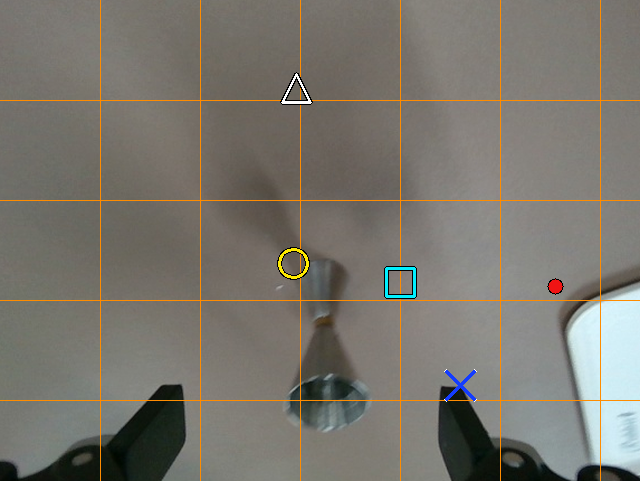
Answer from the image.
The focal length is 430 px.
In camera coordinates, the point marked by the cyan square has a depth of 33.9 cm.
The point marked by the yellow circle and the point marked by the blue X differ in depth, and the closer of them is the point marked by the yellow circle.
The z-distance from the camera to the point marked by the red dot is 34.4 cm.
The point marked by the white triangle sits 25.8 cm from the camera.
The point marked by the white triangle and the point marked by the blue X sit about 31.3 cm from each other.
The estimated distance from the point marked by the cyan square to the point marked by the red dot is 13.0 cm.
